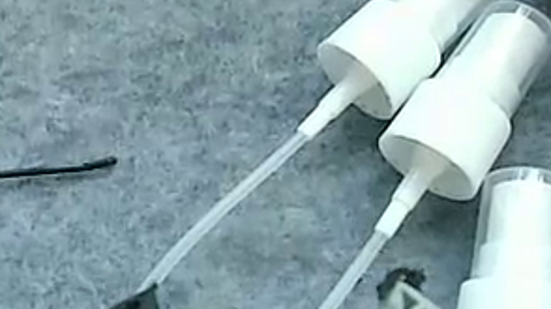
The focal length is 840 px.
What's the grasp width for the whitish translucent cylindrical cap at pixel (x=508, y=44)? ~1.7 cm
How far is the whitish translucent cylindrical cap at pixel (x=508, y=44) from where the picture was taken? ~18.2 cm
